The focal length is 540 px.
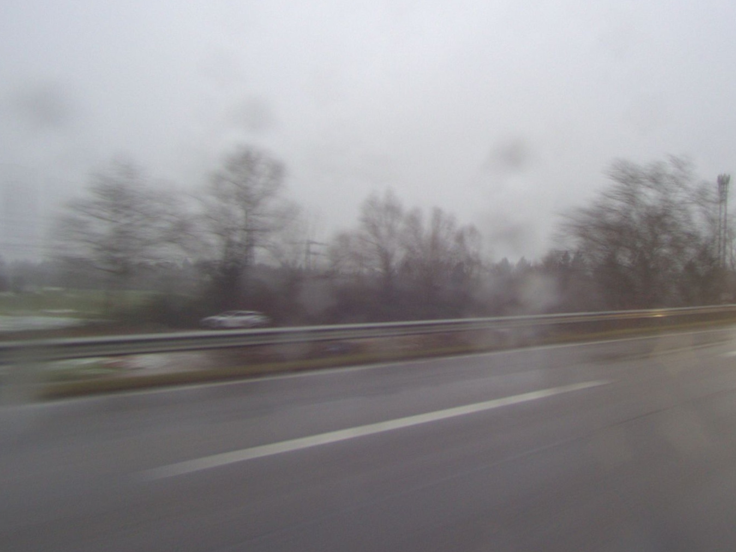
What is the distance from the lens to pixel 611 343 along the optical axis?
14.1 metres

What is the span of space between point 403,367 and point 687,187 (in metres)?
23.3

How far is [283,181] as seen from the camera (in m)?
54.5

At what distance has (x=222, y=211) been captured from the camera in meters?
51.9

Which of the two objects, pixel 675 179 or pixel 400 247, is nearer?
pixel 675 179

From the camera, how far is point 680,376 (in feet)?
28.8

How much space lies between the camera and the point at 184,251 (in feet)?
142

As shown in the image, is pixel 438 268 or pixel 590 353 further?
pixel 438 268

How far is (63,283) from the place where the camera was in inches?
1502

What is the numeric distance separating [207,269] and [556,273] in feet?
109

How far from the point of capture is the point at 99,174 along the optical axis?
135ft

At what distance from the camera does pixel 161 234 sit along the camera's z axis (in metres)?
41.9

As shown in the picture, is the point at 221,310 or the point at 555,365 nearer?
the point at 555,365

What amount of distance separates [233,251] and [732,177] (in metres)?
40.3

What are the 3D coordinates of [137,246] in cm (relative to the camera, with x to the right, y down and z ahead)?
(-1694, -209, 4149)

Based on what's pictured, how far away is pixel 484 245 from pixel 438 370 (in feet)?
227

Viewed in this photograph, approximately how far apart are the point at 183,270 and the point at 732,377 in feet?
134

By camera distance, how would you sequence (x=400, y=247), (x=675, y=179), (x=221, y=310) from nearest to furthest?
(x=221, y=310)
(x=675, y=179)
(x=400, y=247)

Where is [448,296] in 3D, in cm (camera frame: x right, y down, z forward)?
(1053, 255, 7001)

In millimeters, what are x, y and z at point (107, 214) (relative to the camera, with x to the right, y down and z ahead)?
(-19462, -4469, 42391)

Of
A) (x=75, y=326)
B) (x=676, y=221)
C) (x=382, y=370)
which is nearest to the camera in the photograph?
(x=382, y=370)

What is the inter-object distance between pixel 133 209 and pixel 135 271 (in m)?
5.61

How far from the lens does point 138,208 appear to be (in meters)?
40.0
